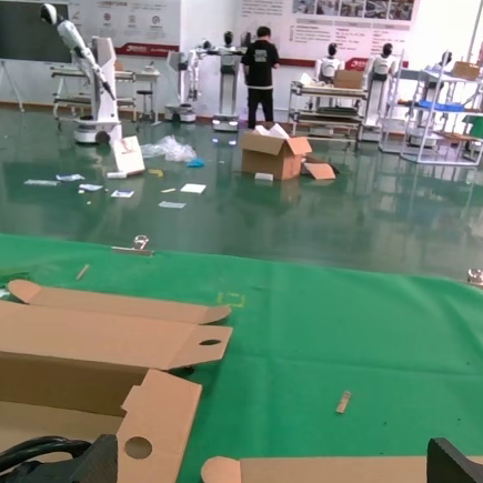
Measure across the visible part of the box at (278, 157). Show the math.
Real span ≈ 56.8 cm
Opposite edges: (242, 153), (301, 160)
Span in pixels = √((301 − 242)² + (160 − 153)²) = 59 px
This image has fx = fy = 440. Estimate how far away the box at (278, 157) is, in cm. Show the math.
Depth = focal length × real span / span in pixels = 440 × 56.8 / 59 = 423.6 cm
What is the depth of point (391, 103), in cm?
525.9
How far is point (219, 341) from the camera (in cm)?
48.2
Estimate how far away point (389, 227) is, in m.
3.170
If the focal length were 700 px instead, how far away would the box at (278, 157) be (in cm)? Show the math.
Depth = focal length × real span / span in pixels = 700 × 56.8 / 59 = 673.9 cm
